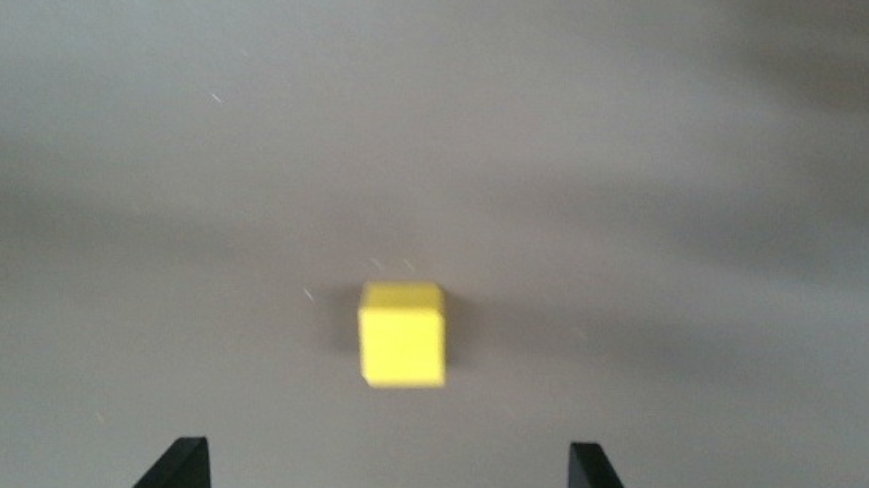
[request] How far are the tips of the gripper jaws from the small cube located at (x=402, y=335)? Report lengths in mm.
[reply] around 215 millimetres
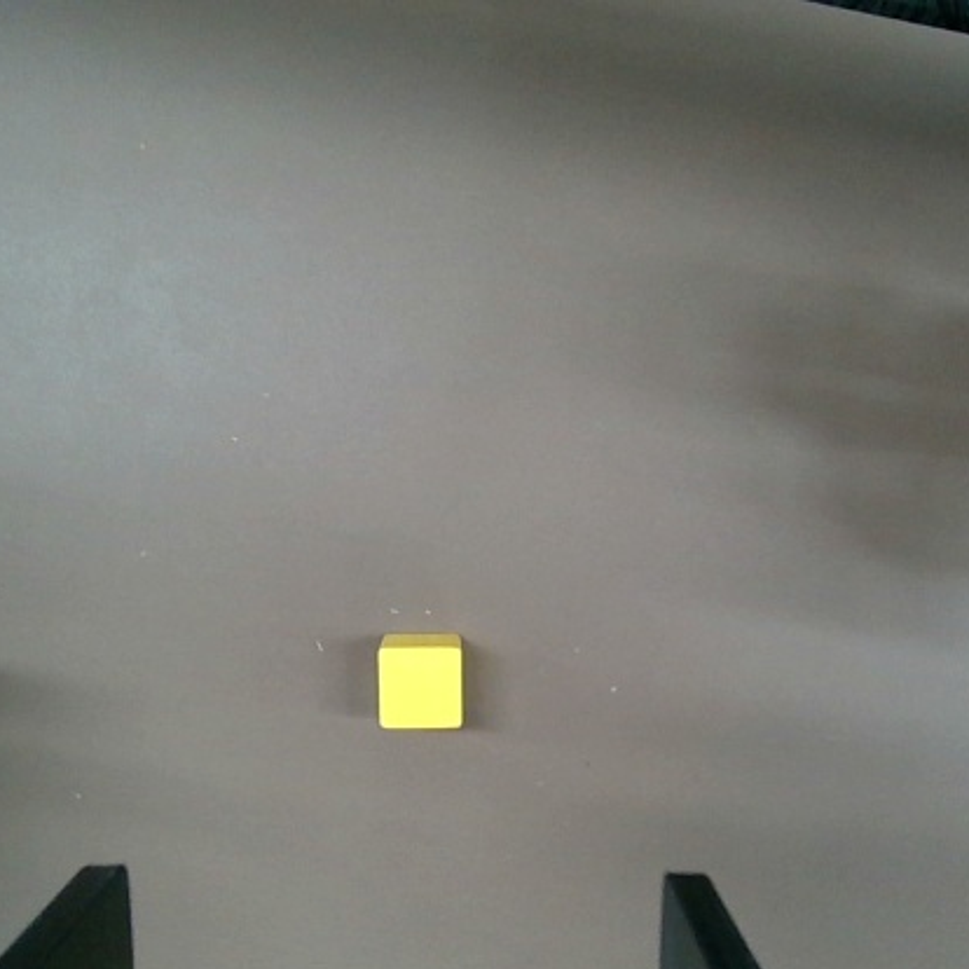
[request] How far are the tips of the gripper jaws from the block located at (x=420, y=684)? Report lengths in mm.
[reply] around 378 millimetres
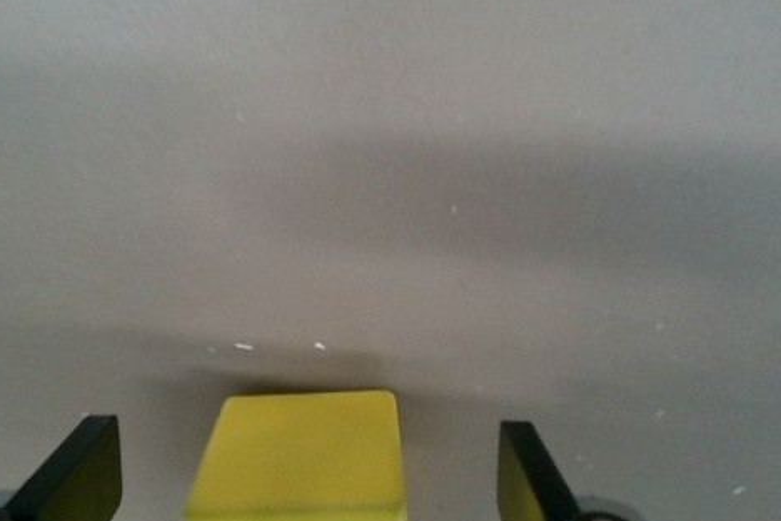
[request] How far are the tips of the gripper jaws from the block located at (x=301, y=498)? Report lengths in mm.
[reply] around 22 millimetres
